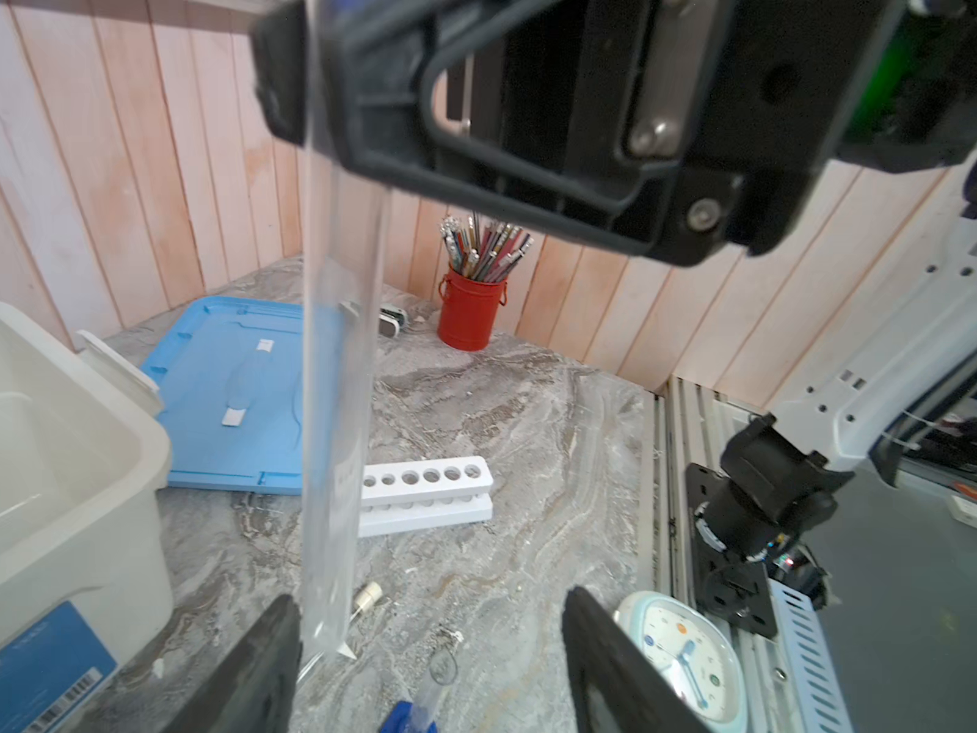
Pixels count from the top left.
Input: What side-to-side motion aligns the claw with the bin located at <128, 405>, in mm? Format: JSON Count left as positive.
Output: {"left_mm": 179}
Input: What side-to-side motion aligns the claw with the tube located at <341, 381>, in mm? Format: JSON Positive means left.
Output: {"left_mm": 17}
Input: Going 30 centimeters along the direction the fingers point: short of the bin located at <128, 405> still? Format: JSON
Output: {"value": false}
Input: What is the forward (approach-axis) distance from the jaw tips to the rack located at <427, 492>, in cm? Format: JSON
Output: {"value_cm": 24.5}
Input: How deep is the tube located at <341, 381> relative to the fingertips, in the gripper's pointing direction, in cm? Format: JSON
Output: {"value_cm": 1.4}
